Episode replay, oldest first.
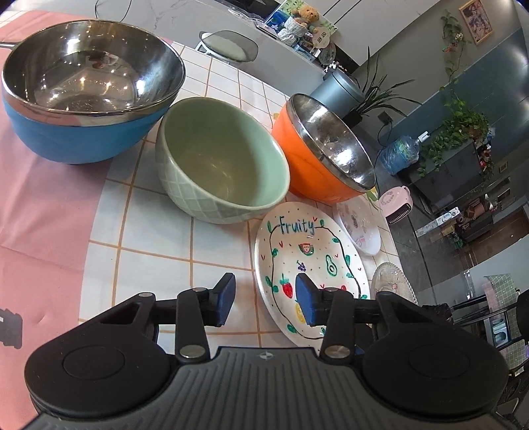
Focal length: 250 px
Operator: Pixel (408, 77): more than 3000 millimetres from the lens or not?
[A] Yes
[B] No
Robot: B
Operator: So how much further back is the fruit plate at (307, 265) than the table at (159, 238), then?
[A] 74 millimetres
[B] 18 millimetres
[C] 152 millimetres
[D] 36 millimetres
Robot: A
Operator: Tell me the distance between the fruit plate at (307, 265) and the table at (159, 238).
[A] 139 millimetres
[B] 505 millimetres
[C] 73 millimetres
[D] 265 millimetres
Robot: A
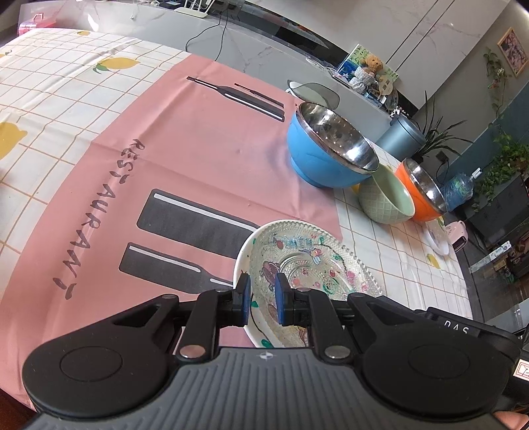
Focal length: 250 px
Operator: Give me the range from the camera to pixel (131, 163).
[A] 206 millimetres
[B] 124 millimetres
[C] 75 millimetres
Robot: A
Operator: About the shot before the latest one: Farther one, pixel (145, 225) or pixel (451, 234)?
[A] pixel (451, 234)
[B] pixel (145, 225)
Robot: A
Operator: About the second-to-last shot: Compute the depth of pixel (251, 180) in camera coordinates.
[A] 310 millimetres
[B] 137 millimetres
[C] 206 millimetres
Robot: C
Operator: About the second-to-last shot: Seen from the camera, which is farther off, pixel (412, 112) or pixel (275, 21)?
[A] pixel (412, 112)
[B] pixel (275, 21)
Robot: A
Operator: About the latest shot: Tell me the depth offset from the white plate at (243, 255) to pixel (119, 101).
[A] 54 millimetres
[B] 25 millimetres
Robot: A
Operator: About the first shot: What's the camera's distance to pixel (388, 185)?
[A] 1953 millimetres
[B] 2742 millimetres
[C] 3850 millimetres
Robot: A
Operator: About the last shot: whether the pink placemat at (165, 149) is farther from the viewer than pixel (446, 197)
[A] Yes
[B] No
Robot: B
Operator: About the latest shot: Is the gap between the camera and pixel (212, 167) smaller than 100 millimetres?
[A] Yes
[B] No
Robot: B
